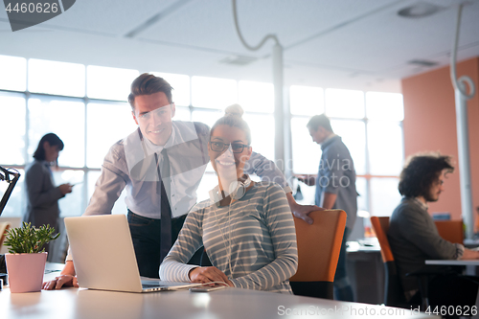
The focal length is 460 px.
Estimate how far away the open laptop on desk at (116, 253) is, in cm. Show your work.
Edges: (64, 219), (201, 285)
Actual span ≈ 38.0 cm
Span in the image = √((201 - 64)² + (285 - 219)²) = 152 px
Depth = focal length × actual span / span in the image = 460 × 38.0 / 152 = 115.0 cm
